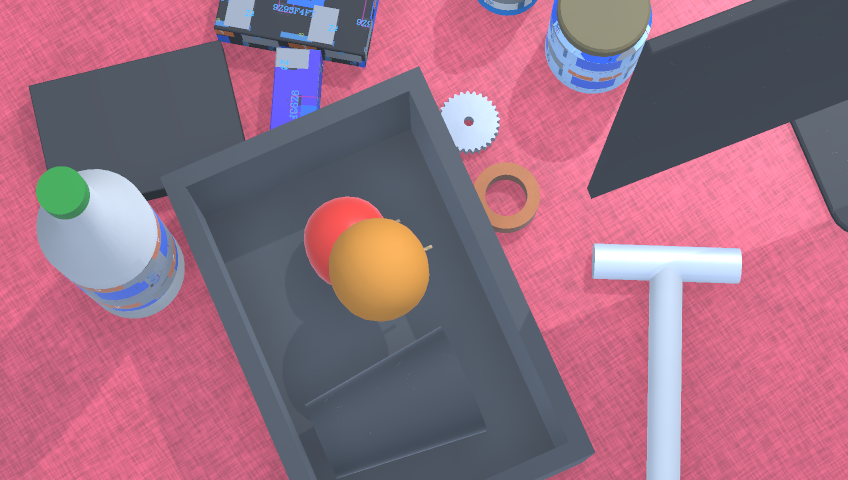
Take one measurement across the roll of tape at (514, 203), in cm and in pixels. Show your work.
Real span: about 5.2 cm
Endpoints: (496, 164), (524, 226)
Apparent span = sqrt((524 - 496)^2 + (226 - 164)^2) = 68 px
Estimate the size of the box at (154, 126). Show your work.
Real span: about 15.1 cm
Endpoints: (43, 154), (237, 107)
Apparent span = sqrt((237 - 43)^2 + (154 - 107)^2) = 200 px
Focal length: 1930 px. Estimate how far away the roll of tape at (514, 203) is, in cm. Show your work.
Distance from the camera = focal length * real span / apparent span = 1930 * 5.2 / 68 = 147.6 cm
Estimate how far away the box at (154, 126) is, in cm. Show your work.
Distance from the camera = focal length * real span / apparent span = 1930 * 15.1 / 200 = 145.7 cm
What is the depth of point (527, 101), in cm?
149.3
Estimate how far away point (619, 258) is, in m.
1.44
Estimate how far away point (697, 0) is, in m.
1.51
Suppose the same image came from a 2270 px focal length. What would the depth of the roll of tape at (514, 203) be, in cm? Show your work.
Distance from the camera = focal length * real span / apparent span = 2270 * 5.2 / 68 = 173.6 cm
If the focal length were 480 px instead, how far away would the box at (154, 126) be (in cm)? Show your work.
Distance from the camera = focal length * real span / apparent span = 480 * 15.1 / 200 = 36.2 cm
